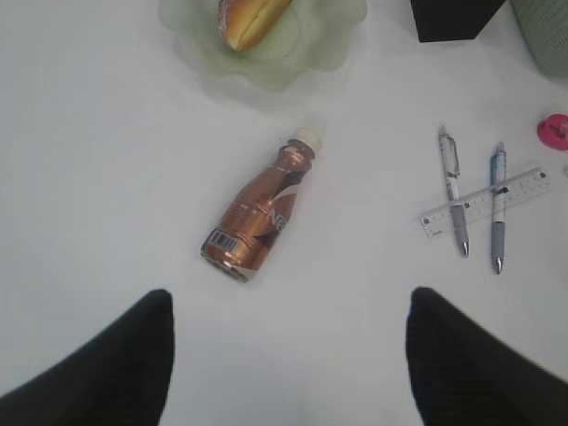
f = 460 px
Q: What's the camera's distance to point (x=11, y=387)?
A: 42.5 centimeters
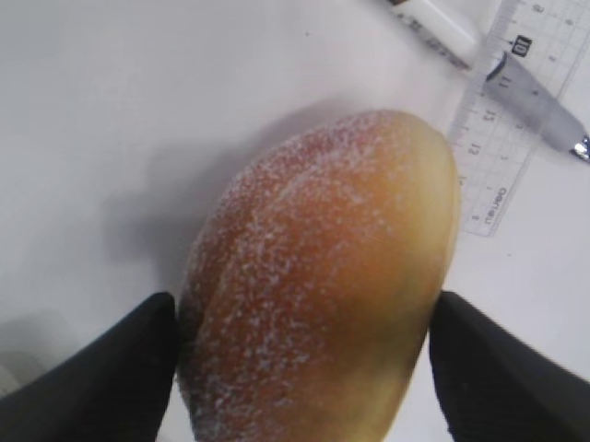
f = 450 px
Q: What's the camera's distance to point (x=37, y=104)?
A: 11.9 centimeters
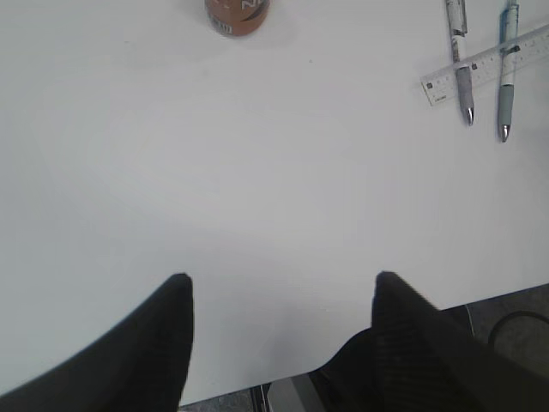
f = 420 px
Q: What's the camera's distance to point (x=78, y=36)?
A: 38.1 centimeters
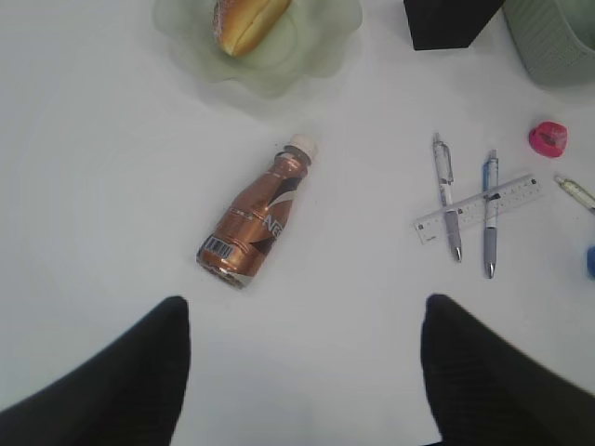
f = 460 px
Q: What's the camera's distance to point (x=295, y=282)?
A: 46.7 centimeters
